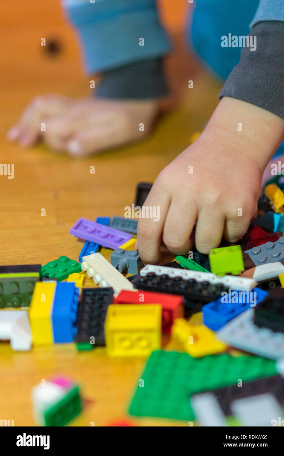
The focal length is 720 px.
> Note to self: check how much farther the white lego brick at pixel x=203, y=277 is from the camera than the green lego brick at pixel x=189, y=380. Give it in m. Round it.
0.05 metres
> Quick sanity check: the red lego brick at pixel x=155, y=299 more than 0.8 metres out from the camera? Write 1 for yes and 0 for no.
0
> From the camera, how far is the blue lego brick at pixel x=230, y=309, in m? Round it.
0.35 metres
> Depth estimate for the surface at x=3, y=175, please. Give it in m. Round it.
0.54 metres
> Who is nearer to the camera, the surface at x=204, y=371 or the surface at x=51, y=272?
The surface at x=204, y=371
